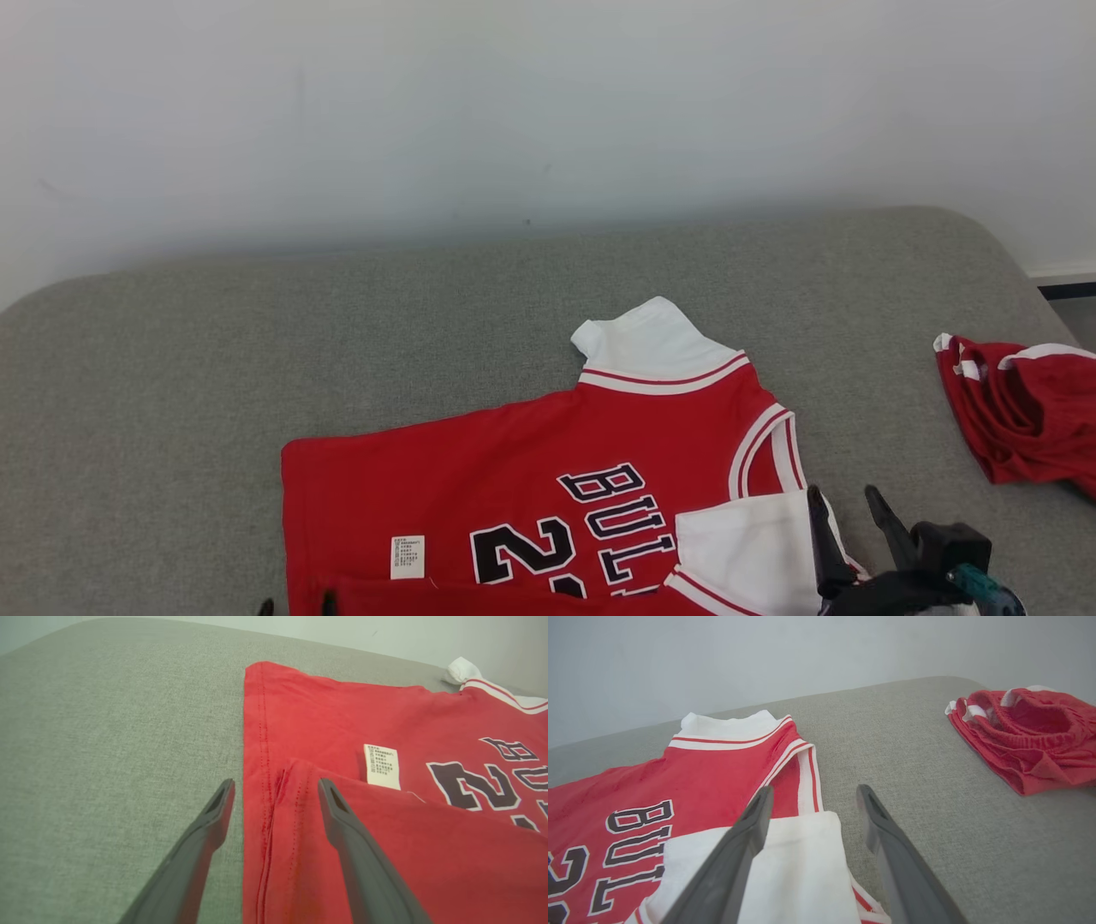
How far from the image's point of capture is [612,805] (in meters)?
0.204

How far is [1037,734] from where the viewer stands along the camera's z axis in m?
0.176

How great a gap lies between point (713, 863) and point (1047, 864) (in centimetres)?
19.6

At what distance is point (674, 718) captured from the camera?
0.597 metres

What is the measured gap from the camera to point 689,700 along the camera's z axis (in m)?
0.570

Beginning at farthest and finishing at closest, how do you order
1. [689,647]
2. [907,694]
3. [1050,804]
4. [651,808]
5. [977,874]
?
[689,647] > [907,694] > [651,808] > [1050,804] > [977,874]

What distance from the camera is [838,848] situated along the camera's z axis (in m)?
0.146

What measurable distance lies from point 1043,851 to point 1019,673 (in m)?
0.697

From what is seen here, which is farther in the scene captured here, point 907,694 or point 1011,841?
point 907,694

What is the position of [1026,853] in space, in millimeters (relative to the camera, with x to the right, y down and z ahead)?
(139, 46, 135)

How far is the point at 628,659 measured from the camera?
19.62 inches

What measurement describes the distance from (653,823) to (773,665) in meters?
0.488

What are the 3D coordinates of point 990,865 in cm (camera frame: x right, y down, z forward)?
(11.1, 5.3, 13.3)

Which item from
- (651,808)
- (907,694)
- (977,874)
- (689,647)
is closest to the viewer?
(977,874)

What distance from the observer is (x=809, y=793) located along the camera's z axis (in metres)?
0.185

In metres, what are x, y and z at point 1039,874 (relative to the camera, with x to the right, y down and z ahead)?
(0.140, 0.057, 0.125)

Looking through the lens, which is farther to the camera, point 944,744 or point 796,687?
point 796,687

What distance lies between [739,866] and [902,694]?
1.179 feet

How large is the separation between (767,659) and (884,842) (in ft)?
1.910

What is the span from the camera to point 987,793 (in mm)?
170

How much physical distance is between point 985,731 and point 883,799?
137 mm

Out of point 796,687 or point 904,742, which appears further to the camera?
point 796,687

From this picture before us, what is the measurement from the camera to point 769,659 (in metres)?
0.521
